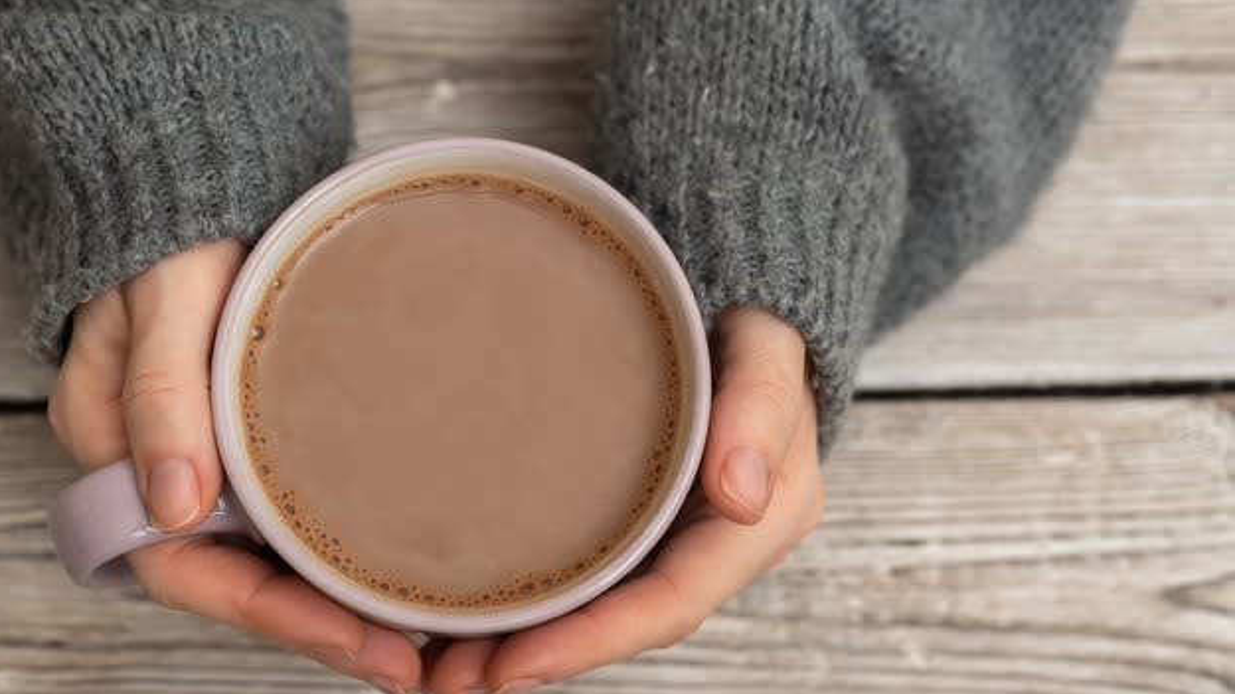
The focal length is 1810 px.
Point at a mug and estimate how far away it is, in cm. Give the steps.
Location: (244, 501)
Edge pixels: (60, 554), (676, 263)
Size in the image = sqrt((676 - 60)^2 + (554 - 263)^2) = 681 px
True size ≈ 12.3 cm
Distance from the camera = focal length * true size / size in the image = 1810 * 12.3 / 681 = 32.7 cm
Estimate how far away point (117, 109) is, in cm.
36.0
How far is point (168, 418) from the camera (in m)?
0.331
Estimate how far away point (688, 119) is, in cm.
37.2
